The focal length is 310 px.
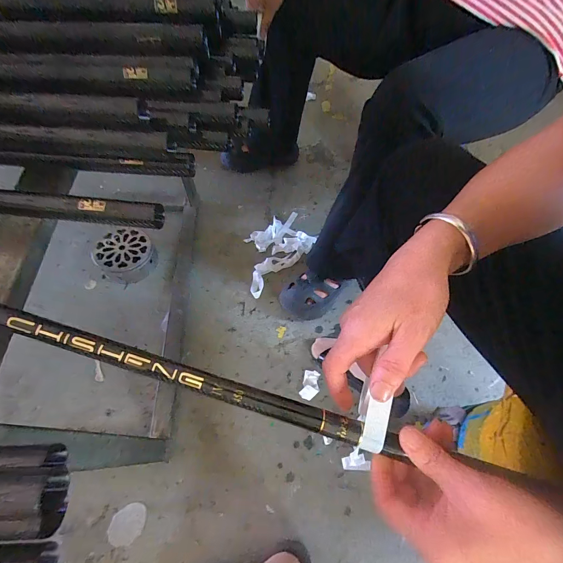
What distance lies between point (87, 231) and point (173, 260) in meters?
0.229

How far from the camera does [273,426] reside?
2.162ft

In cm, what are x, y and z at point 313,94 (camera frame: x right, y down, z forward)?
(12.9, -75.4, 125.3)

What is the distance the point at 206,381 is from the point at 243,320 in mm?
550

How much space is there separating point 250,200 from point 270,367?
50.5 cm

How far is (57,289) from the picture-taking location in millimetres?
769

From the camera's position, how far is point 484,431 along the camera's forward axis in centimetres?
44.7

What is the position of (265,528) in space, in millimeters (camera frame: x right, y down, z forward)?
(-30, 463, 581)

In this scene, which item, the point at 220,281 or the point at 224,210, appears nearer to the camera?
the point at 220,281

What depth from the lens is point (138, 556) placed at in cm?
55.3

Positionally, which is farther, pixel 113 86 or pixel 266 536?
pixel 266 536

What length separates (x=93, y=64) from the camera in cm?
26.9

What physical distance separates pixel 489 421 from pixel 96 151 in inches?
22.82

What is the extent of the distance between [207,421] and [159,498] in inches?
6.09

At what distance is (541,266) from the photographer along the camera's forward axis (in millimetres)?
367

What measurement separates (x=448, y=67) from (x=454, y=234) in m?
0.432

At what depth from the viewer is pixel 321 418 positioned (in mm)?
233

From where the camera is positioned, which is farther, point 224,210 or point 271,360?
point 224,210

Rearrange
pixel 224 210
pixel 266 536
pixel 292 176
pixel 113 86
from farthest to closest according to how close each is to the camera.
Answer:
1. pixel 292 176
2. pixel 224 210
3. pixel 266 536
4. pixel 113 86

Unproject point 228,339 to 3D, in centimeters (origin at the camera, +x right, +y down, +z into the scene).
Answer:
(-12.9, 14.1, 74.9)

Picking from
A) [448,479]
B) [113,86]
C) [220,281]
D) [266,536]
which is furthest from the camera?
[220,281]

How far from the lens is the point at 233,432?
2.143ft

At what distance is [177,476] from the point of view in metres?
0.610
